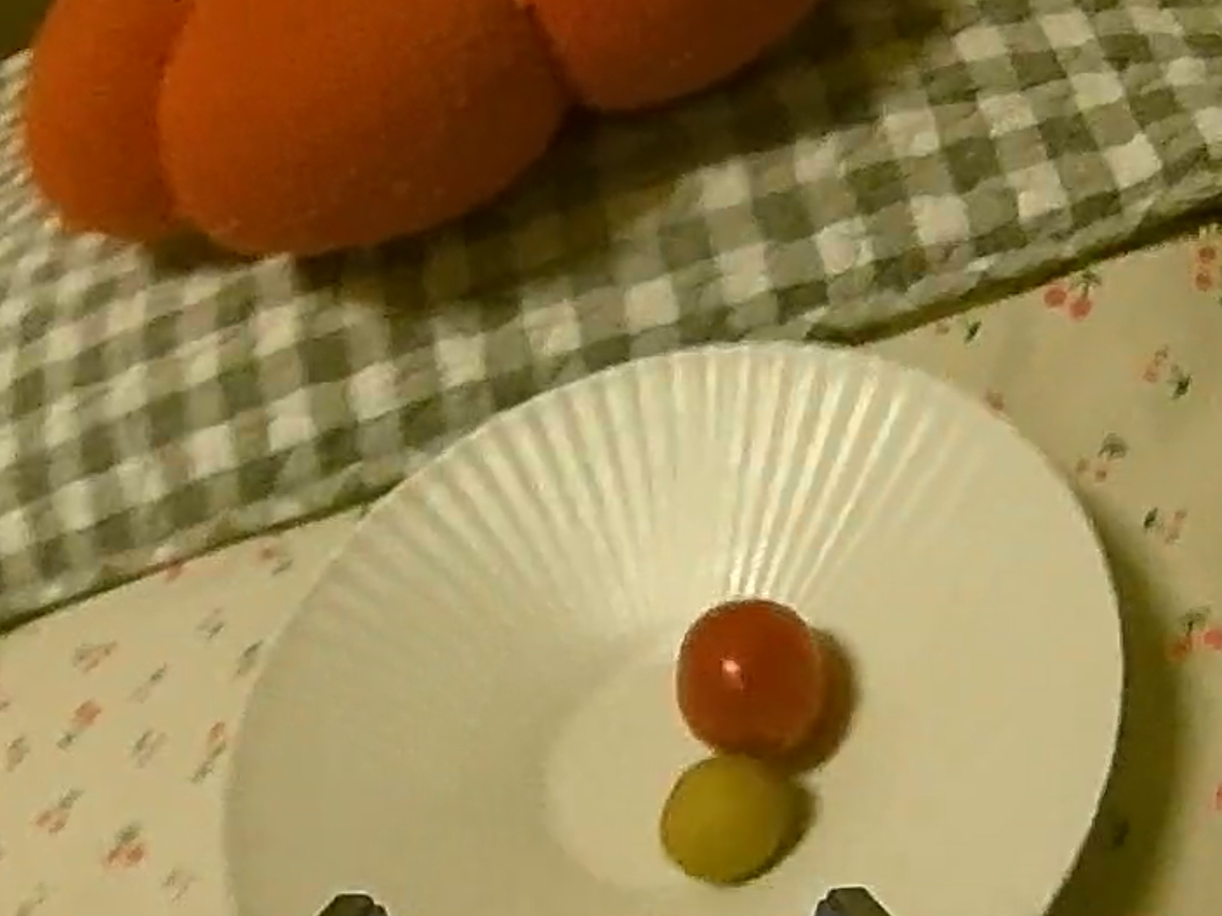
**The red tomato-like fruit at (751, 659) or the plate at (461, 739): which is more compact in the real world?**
red tomato-like fruit

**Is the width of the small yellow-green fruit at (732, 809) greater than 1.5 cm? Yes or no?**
yes

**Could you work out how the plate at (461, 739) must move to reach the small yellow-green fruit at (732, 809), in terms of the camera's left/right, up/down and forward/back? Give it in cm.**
6.4 right, then 1.1 down, then 4.7 back

